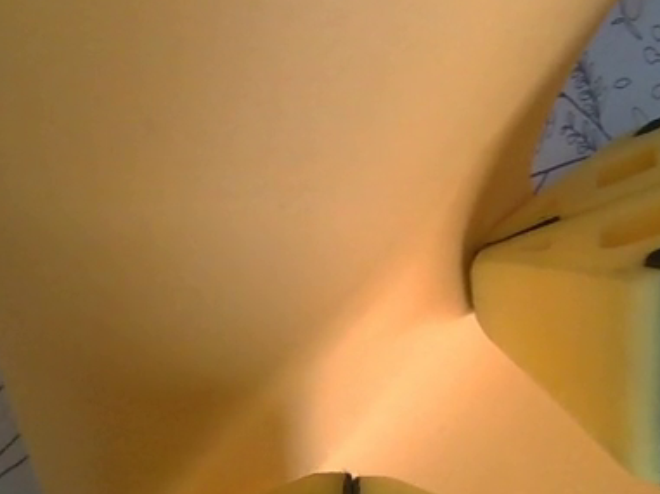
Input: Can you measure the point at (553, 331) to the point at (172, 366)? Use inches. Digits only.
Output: 2.2
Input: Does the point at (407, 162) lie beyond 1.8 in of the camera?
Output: yes
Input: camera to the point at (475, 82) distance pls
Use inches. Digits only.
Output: 4.3
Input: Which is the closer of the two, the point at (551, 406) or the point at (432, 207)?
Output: point at (432, 207)
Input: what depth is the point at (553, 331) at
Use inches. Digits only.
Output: 3.9
